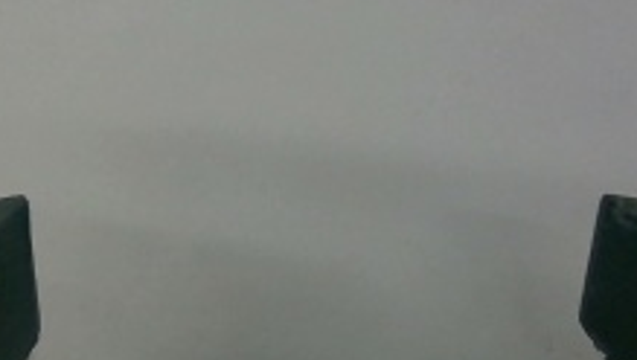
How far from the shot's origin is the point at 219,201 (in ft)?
0.486

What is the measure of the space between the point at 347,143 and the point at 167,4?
0.236 ft

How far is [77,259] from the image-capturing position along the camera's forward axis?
141mm

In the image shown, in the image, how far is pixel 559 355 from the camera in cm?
12.9

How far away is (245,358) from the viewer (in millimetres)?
129

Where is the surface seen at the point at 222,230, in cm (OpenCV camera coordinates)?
(-2.2, 1.2, 14.4)

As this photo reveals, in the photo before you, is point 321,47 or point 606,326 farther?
point 321,47

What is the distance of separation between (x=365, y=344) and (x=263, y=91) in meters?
0.070

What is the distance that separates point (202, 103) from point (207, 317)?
0.058 m

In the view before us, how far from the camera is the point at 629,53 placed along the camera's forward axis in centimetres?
16.8

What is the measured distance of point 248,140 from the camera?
15.7 cm

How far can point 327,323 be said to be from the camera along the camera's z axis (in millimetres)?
133

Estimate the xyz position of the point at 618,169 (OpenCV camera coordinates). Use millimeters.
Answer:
(67, -2, 150)

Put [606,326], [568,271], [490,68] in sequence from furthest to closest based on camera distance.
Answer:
1. [490,68]
2. [568,271]
3. [606,326]

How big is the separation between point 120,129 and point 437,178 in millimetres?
80

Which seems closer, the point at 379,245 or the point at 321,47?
the point at 379,245

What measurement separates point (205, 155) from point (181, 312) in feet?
0.133

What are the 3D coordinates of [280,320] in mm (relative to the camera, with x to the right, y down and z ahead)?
(-8, 30, 133)

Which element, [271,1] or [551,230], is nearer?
[551,230]

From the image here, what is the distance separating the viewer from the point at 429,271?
0.138m

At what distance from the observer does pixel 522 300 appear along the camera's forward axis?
0.135 metres

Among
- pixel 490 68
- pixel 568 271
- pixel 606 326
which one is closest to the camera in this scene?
pixel 606 326
